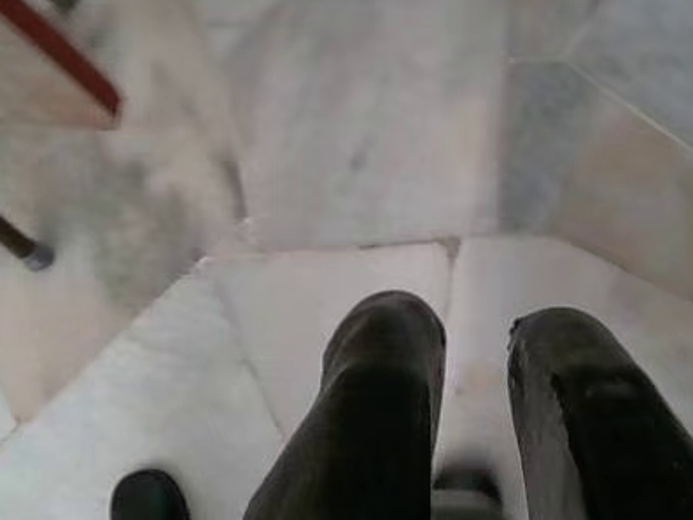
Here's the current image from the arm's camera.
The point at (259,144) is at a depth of 701 millimeters.
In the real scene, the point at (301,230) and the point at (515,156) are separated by 214 millimeters, point to point.
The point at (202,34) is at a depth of 730 millimeters.
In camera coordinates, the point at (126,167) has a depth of 720 millimeters.
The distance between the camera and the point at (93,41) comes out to 751 millimeters.
